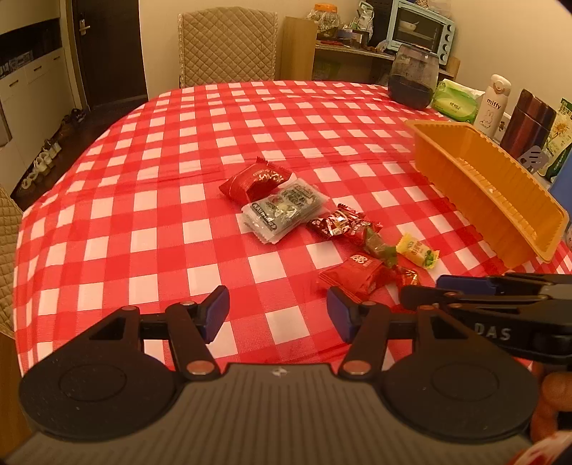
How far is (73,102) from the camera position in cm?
201.4

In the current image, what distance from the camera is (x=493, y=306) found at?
0.100 m

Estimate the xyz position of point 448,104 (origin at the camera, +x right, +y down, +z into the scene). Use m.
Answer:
(0.473, -0.336, 0.575)

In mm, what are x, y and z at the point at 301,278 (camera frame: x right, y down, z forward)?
(20, 44, 222)

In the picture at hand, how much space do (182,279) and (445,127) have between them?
1.432 ft

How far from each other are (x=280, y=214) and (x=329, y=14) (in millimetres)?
1226

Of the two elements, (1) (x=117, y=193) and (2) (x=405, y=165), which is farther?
(2) (x=405, y=165)

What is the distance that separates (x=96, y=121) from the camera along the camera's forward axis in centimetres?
205.5

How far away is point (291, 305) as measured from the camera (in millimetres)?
204

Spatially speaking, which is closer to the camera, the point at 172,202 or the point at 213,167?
the point at 172,202

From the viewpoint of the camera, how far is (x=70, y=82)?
1844 millimetres

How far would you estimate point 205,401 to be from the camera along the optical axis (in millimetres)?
48

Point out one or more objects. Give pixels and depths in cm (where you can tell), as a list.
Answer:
- flat red packet (352, 275): 19.9 cm
- dark glass jar (413, 81)
- red pouch (255, 180): 26.3 cm
- grey-green packet (282, 209): 24.8 cm

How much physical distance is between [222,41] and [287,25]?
14.65 inches

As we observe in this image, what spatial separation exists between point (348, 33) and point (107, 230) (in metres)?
1.217

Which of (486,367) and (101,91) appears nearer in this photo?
(486,367)

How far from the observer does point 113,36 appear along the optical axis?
5.882 feet

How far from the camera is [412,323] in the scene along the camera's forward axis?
83 mm
